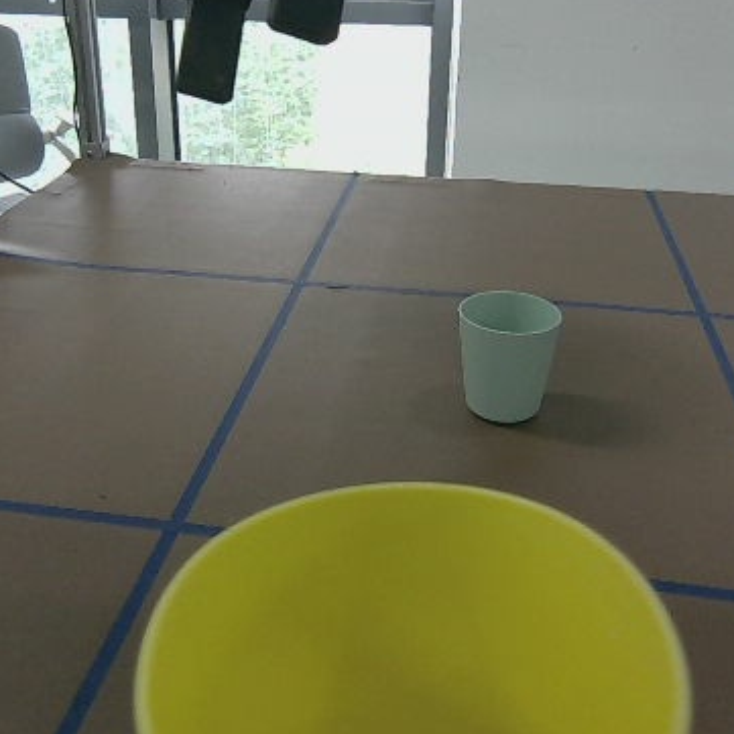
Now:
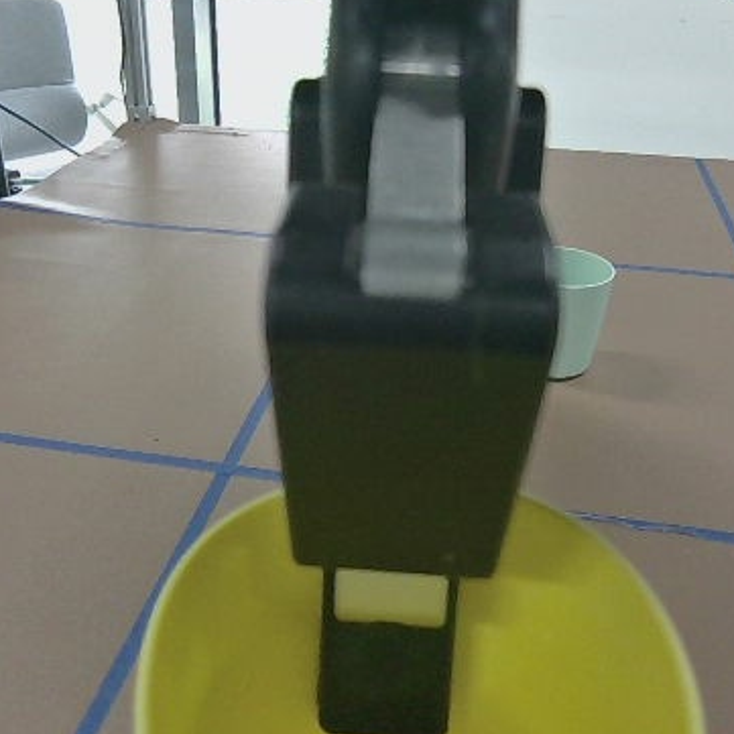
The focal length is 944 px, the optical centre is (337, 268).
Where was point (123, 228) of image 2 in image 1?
[74, 271]
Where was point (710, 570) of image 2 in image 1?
hidden
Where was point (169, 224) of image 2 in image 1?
[121, 266]
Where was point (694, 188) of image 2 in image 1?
[644, 221]
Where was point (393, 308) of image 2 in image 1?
moved
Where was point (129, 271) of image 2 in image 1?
[79, 316]
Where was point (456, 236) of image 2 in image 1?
moved
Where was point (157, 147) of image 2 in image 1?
[110, 184]
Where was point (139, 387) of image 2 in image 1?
[86, 440]
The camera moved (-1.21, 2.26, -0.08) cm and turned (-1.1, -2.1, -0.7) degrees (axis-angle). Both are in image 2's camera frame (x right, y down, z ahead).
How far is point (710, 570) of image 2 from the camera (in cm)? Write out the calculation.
Match in image 1: hidden, so can't triangulate
Depth: about 53.8 cm
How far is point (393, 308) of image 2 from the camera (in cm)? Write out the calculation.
Match in image 1: it moved, so can't triangulate
Depth: about 9.6 cm
